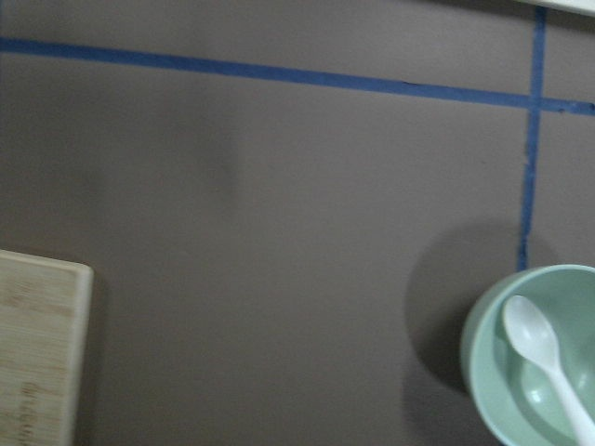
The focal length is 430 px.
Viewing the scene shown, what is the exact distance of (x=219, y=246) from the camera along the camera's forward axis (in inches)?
12.80

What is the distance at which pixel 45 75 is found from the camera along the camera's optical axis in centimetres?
31.2

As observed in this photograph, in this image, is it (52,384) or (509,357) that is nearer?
(52,384)

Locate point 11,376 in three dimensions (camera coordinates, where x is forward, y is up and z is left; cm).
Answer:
(30.3, -10.7, 20.2)

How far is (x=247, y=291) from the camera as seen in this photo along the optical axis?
328 millimetres

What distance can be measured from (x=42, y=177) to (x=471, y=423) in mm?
378

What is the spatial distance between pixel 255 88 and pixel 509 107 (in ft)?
0.647

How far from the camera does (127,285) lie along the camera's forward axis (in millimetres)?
321

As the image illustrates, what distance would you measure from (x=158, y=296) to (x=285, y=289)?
0.095 metres

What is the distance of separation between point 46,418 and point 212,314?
0.135 meters

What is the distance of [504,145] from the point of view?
337mm

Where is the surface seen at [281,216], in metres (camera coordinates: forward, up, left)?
(0.327, 0.007, 0.013)

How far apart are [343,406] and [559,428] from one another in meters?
0.162

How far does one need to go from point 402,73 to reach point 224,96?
0.135m

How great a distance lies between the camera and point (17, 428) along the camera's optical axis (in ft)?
0.997

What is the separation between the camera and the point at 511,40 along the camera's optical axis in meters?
0.334

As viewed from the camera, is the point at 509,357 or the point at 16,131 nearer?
the point at 16,131

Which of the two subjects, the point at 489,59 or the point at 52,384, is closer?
the point at 52,384

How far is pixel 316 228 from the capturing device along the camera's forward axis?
33.0 centimetres

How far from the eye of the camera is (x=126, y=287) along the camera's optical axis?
321 mm

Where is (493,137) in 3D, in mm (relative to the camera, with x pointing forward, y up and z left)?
(336, 68, -152)
